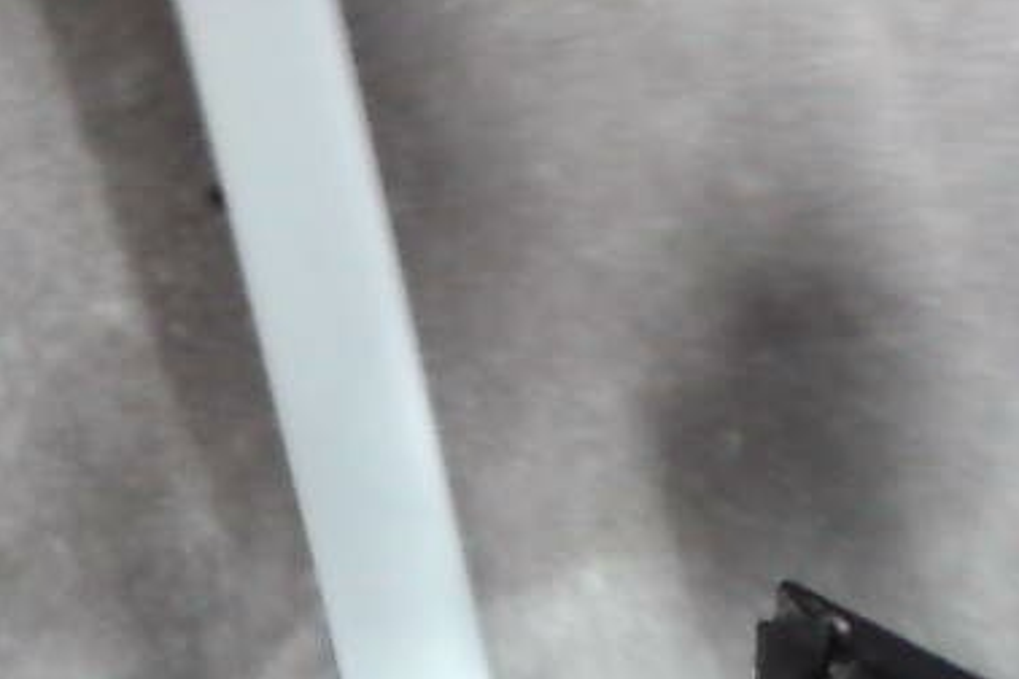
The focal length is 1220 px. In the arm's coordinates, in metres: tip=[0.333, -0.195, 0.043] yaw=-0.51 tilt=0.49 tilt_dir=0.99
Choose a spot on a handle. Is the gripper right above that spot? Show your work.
Handle: at (324, 354)
Where the gripper would land: (352, 620)
Offset right in the picture ≈ -0.003 m
Offset up in the picture ≈ 0.033 m
Picture right, in the arm's axes = (cos(yaw), sin(yaw)) = (cos(-0.51), sin(-0.51)) = (0.873, -0.488)
Picture up, in the arm's axes = (-sin(yaw), cos(yaw)) = (0.488, 0.873)
Move = offset right · picture right + offset up · picture up = -0.003 · (0.873, -0.488) + 0.033 · (0.488, 0.873) = (0.013, 0.030) m
New position = tip + move = (0.333, -0.195) + (0.013, 0.030) = (0.346, -0.165) m
Length of the move = √(0.013² + 0.030²) = 0.033 m
Lined up (within 0.02 m)? 0.033 ≥ 0.02, so no
